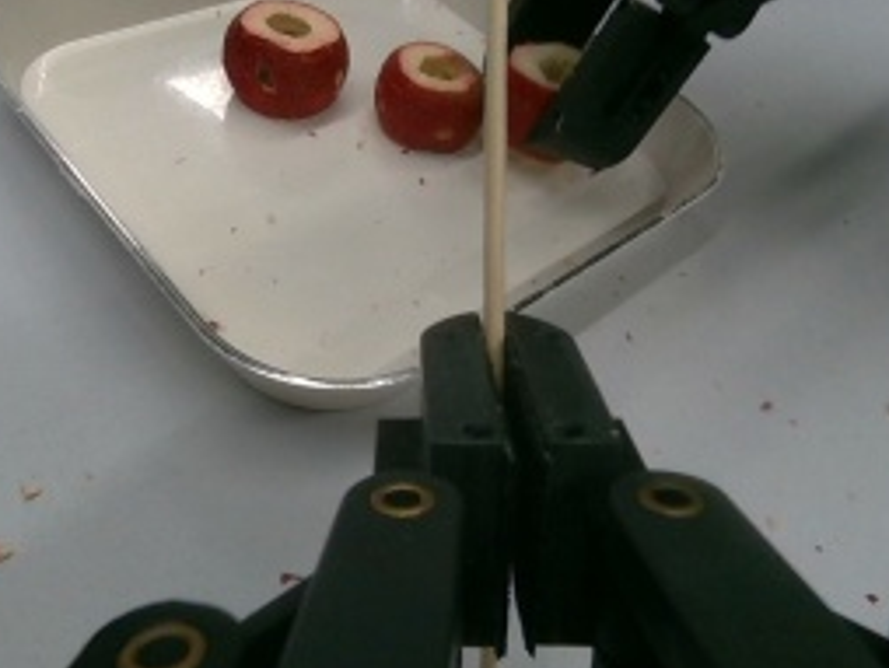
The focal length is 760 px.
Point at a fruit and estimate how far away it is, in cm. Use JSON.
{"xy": [281, 36], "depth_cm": 18.4}
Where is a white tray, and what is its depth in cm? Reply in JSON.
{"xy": [299, 229], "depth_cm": 17.5}
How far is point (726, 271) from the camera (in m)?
0.197
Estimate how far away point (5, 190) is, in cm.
17.0
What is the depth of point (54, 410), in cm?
13.9
